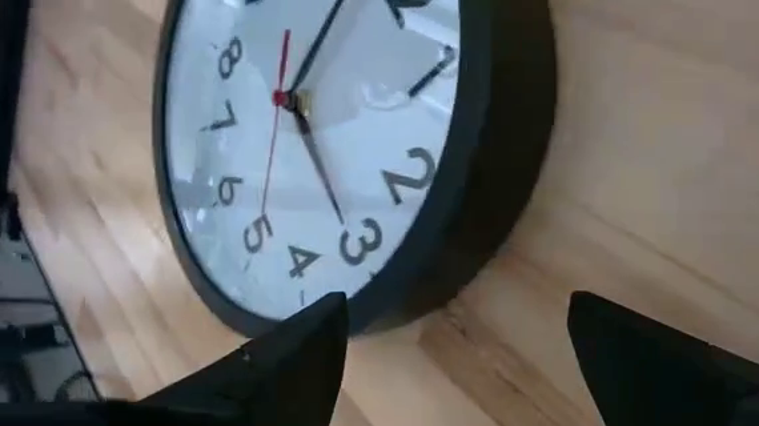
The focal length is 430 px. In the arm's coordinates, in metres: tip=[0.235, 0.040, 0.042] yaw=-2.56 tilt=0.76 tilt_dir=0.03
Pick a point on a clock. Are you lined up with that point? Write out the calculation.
Clock: pixel (353, 109)
Spot straight below the gripper: (543, 293)
Error right in the image ≈ -0.063 m
Error up in the image ≈ 0.068 m
Image right, in the arm's axes = (cos(yaw), sin(yaw)) = (cos(-2.56), sin(-2.56)) = (-0.836, -0.549)
Image up, in the arm's axes = (-sin(yaw), cos(yaw)) = (0.549, -0.836)
Move = error right × image right + error up × image up = -0.063 × (-0.836, -0.549) + 0.068 × (0.549, -0.836) = (0.090, -0.022) m
Goal = tip + move = (0.235, 0.040) + (0.090, -0.022) = (0.325, 0.018) m
Distance to move = √(0.090² + (-0.022)²) = 0.093 m
Lined up (within 0.02 m)? 0.093 ≥ 0.02, so no
